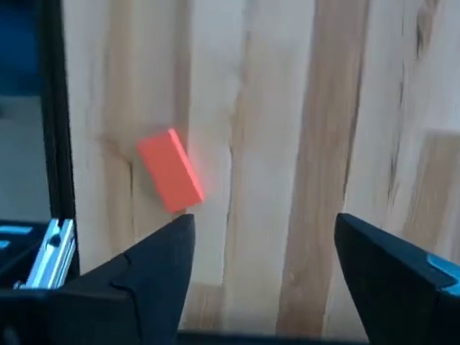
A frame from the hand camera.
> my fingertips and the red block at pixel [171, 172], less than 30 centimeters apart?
yes
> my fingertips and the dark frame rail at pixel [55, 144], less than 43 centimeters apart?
yes
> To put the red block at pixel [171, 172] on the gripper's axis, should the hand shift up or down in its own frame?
down
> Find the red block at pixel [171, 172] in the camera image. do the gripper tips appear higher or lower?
lower
